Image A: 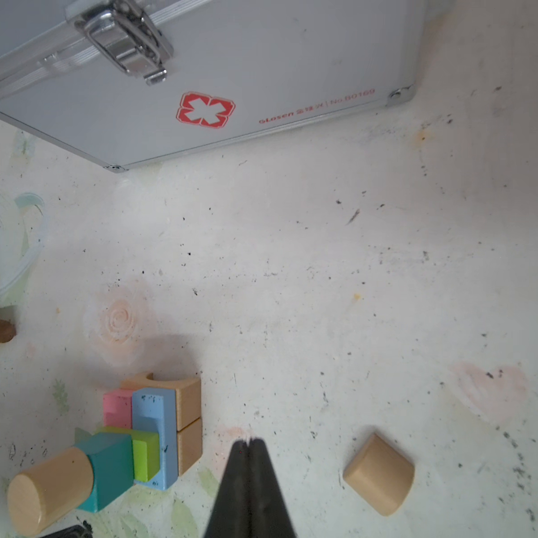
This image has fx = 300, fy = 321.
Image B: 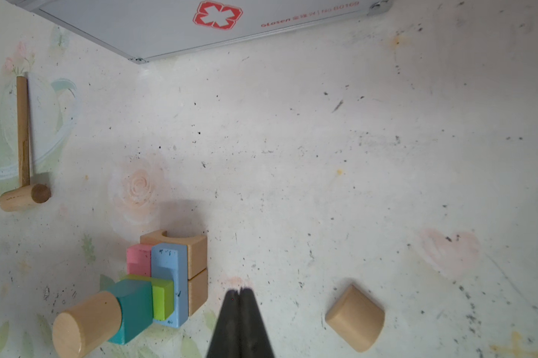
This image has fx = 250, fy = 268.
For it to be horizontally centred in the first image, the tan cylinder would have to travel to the right.
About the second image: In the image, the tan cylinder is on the left.
